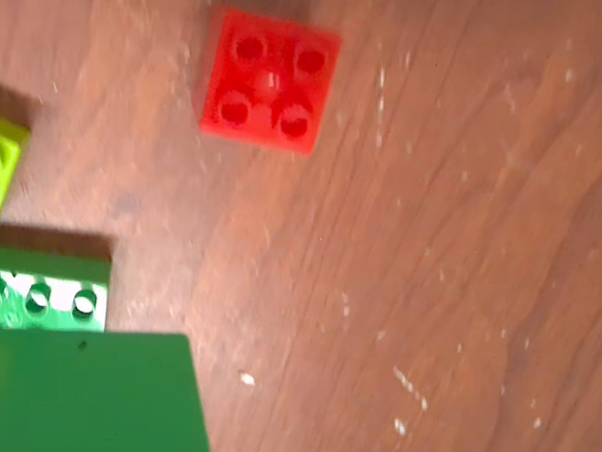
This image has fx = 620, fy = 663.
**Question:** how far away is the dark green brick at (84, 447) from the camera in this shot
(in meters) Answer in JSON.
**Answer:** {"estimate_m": 0.08}

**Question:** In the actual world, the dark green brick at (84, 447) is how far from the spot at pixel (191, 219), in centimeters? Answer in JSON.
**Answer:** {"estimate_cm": 15}

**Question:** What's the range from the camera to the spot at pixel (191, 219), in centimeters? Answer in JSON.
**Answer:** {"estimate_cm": 22}

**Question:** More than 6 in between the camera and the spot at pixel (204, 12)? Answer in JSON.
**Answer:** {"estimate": true}

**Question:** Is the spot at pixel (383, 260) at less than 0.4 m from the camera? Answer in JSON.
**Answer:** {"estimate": true}

